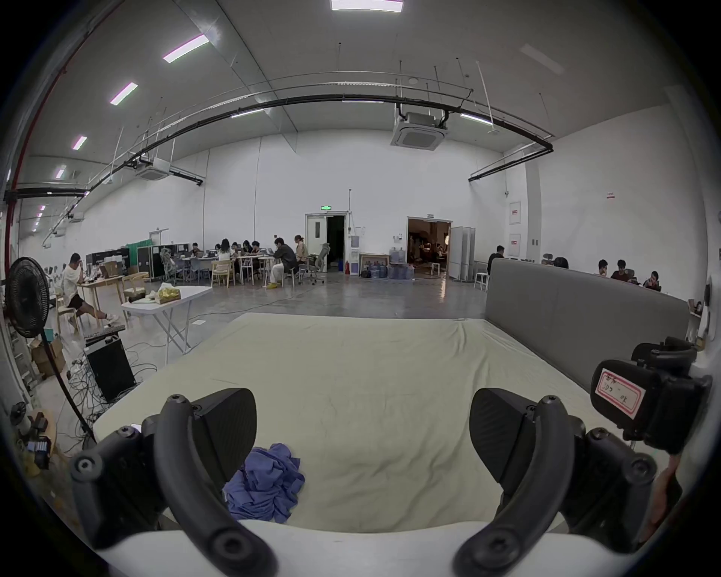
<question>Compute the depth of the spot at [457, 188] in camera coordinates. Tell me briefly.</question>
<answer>The camera sees the spot at [457, 188] at a depth of 6.80 metres.</answer>
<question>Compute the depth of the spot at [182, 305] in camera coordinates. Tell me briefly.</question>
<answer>The camera sees the spot at [182, 305] at a depth of 3.12 metres.</answer>
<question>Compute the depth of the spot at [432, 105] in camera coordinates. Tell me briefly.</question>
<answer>The camera sees the spot at [432, 105] at a depth of 2.77 metres.</answer>
